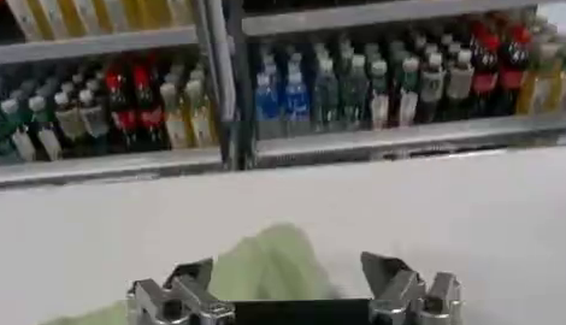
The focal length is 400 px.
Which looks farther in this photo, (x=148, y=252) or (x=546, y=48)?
(x=546, y=48)

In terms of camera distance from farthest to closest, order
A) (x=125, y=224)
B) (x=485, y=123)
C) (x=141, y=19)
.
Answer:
1. (x=485, y=123)
2. (x=141, y=19)
3. (x=125, y=224)

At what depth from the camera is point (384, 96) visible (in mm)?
1066

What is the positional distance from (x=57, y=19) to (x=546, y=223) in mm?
1062

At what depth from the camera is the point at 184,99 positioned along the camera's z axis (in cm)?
107.5

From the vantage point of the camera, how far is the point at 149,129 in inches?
43.48

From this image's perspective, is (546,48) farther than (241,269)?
Yes

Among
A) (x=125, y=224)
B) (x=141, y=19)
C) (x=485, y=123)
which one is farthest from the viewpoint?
(x=485, y=123)

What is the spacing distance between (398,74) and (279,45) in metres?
0.36

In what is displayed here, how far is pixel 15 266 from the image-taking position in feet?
0.88

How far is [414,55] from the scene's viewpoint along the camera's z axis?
3.612 feet

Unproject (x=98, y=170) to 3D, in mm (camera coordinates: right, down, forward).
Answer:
(-513, 23, 1100)

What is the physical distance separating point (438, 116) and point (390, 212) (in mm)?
913

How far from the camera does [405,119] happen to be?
3.590 ft

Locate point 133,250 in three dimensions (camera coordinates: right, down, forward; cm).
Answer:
(-10.4, 6.1, 27.2)

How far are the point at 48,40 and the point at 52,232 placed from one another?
2.834 ft

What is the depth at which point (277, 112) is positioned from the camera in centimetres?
107.5

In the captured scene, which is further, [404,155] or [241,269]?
[404,155]

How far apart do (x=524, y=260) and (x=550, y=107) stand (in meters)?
1.05

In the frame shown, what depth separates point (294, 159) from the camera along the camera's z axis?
1090mm

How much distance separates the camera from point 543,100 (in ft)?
3.53

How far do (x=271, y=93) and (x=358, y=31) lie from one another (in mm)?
347

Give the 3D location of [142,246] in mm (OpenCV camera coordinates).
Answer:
(-98, 58, 275)
